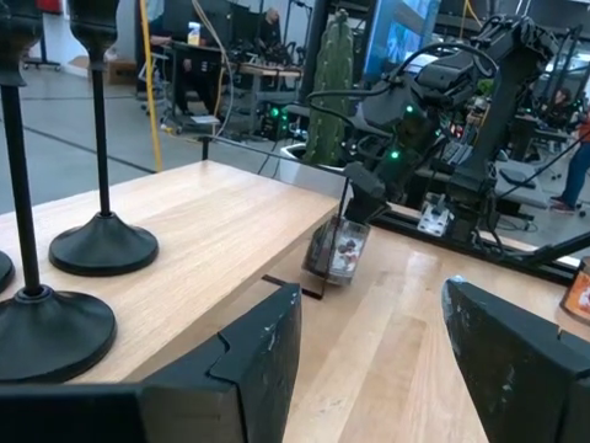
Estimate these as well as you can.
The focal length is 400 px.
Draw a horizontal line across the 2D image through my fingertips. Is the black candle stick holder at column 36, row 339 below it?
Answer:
Yes.
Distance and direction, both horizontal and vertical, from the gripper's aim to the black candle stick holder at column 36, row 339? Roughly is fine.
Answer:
Move 15 cm to the left and 6 cm down.
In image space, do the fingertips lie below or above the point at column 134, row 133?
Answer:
The fingertips appear below the point at column 134, row 133 in the photo.
